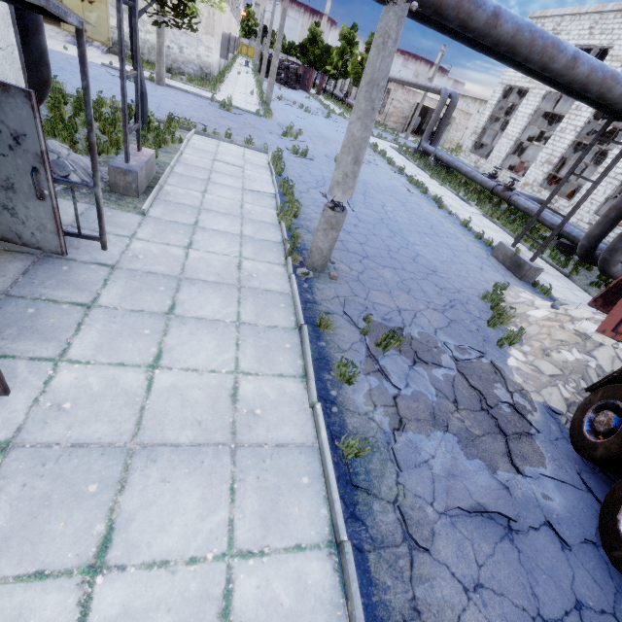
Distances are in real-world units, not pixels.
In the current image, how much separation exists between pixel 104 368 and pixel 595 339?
903 cm

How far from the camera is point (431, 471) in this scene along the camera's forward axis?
393 cm

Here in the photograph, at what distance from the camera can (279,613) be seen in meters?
2.52

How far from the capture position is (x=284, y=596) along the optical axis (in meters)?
2.61

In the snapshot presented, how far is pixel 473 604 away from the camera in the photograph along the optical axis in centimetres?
297

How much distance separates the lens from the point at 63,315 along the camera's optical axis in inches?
160

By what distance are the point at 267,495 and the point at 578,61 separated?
10.2 metres

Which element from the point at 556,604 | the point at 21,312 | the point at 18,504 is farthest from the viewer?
the point at 21,312

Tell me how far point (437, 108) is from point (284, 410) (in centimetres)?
3045

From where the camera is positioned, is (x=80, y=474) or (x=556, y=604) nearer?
(x=80, y=474)

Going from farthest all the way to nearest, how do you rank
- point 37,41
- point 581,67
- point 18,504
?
point 581,67 > point 37,41 > point 18,504

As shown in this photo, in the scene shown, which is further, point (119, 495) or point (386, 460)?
point (386, 460)

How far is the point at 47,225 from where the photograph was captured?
4465 mm

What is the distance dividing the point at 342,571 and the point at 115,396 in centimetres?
293

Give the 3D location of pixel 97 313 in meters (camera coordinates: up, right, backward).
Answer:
(-0.03, -2.92, -4.26)

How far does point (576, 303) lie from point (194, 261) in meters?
12.2

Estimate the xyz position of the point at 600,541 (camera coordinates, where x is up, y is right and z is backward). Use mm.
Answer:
(-2885, 3613, -3887)

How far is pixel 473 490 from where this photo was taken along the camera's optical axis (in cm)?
381

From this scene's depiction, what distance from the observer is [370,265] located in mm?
7992

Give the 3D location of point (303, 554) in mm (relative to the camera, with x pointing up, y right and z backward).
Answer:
(-2246, -67, -2869)

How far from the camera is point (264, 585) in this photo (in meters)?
2.62

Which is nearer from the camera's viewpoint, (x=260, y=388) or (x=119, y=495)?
(x=119, y=495)

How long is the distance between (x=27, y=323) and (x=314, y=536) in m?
4.15
